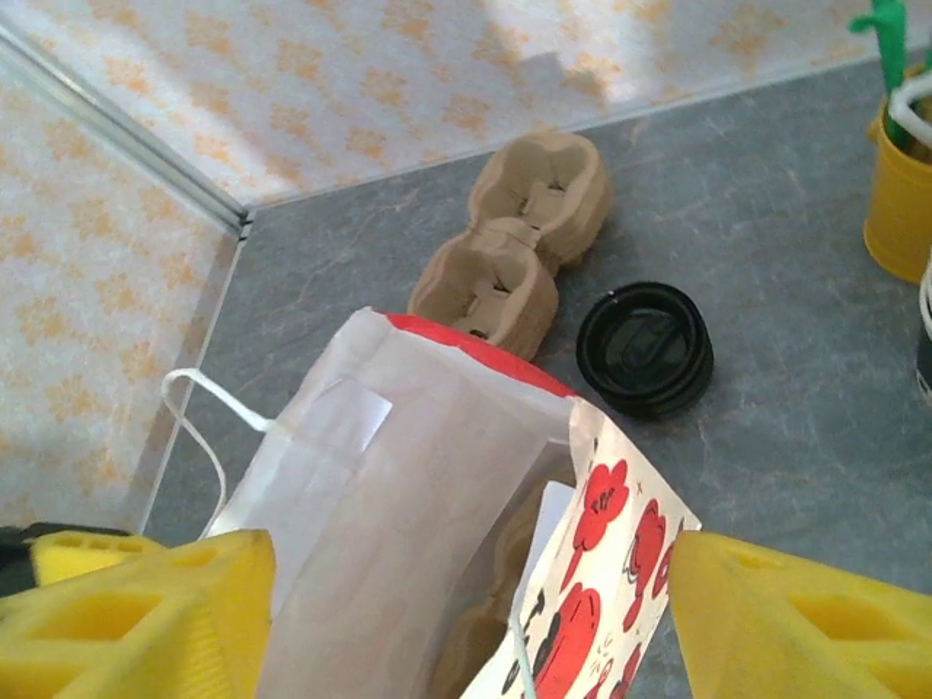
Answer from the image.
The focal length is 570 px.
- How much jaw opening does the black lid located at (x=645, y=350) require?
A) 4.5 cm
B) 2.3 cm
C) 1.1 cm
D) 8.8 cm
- D
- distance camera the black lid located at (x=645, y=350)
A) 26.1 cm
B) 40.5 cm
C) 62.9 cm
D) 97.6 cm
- B
